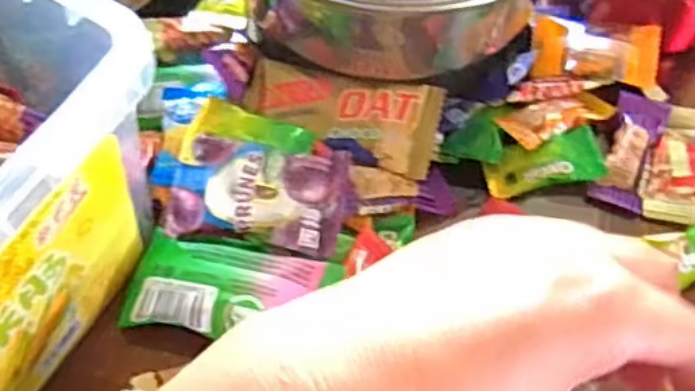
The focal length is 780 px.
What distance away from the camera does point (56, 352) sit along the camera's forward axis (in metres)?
0.286

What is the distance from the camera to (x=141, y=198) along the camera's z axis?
1.008 ft

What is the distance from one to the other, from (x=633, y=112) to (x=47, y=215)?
0.837ft

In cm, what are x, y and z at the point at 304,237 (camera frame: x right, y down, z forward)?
(-1.7, 1.7, 30.2)

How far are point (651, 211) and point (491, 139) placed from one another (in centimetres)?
7.6

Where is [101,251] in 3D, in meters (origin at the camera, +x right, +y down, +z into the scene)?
(-0.089, 0.020, 0.281)

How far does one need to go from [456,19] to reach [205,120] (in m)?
0.118

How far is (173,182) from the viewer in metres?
0.313

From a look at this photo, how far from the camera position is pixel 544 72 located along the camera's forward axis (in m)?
0.367

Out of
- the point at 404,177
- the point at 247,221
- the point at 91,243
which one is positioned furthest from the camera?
the point at 404,177

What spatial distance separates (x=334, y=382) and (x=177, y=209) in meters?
0.142

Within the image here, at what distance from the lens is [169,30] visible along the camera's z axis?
378 mm

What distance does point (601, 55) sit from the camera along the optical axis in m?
0.363

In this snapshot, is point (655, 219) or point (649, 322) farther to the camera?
point (655, 219)

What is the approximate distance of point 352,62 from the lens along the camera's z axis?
13.26 inches

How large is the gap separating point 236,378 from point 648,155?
23.0 cm

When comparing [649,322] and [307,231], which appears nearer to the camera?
[649,322]

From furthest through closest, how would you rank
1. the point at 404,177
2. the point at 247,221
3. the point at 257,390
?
1. the point at 404,177
2. the point at 247,221
3. the point at 257,390

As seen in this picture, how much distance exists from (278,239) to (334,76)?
80 millimetres

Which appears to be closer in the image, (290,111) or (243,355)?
(243,355)

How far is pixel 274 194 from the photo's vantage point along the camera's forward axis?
303mm

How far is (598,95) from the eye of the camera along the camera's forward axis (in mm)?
360

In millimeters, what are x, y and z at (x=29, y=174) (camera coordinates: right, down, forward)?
(-84, -6, 206)
